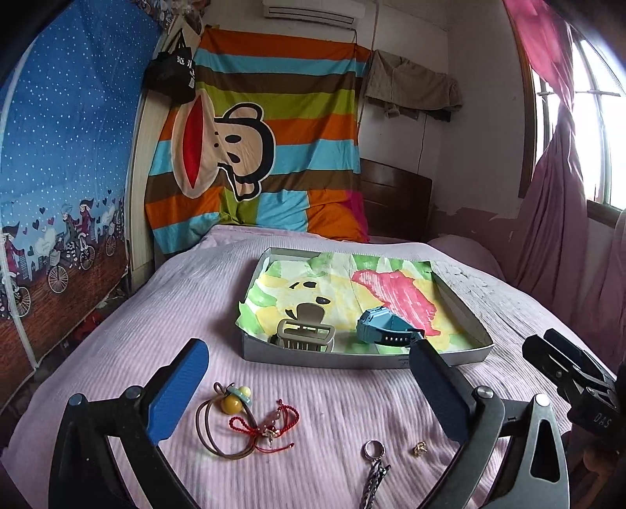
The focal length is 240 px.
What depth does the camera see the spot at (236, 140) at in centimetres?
Approximately 126.3 centimetres
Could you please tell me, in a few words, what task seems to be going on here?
Sorting small accessories into a tray
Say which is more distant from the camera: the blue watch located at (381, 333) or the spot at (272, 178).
The spot at (272, 178)
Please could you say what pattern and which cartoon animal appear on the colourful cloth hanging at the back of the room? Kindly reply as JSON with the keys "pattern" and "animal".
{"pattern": "horizontal stripes", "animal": "monkey"}
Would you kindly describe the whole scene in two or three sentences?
A robot's or hand-held gripper's jaws reach over a bed with a pale pinkish cover, where a shallow grey tray with a colourful lining holds a hair clip and a blue watch. Hair ties, a ring-shaped keychain and a small gold-coloured item lie on the cover in front of the tray. Behind the bed are a colourful striped cloth with a cartoon monkey face, a blue illustrated curtain and a bright window with pink curtains.
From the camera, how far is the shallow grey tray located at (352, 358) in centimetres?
Approximately 23.7 centimetres
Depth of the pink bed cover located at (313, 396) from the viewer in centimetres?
Approximately 20.8 centimetres
